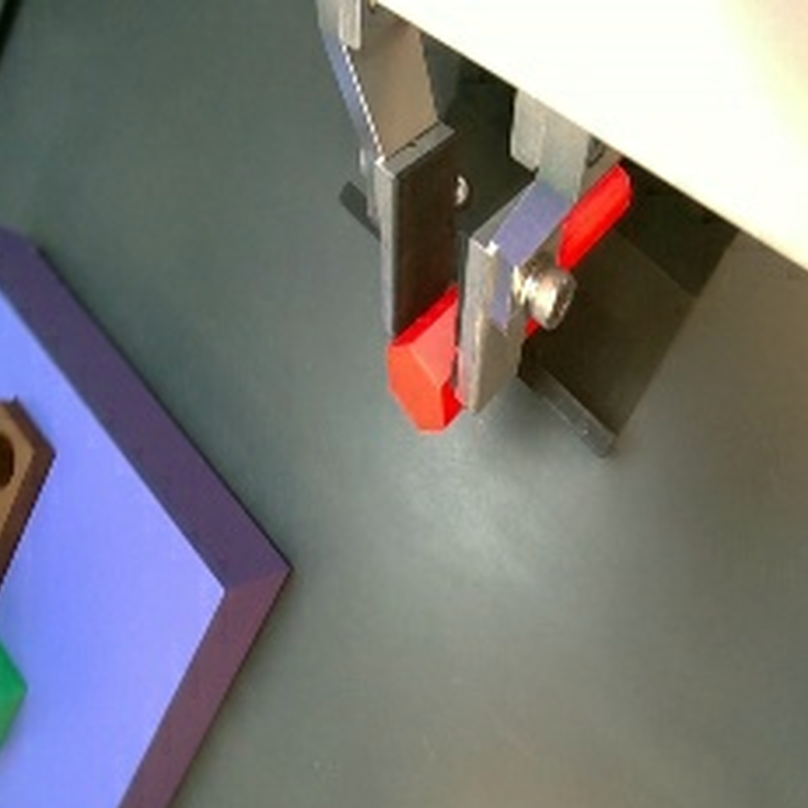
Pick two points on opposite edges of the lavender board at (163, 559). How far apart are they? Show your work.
True size: about 12.3 cm
Endpoints: (15, 559), (281, 559)
Size in the image = 281 - 15 = 266 px
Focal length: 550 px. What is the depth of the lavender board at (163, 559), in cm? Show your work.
Depth = focal length * true size / size in the image = 550 * 12.3 / 266 = 25.4 cm
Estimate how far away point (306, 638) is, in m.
0.265
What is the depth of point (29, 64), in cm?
32.9
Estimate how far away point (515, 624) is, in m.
0.233
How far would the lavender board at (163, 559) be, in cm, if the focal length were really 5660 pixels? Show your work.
Depth = focal length * true size / size in the image = 5660 * 12.3 / 266 = 261.7 cm
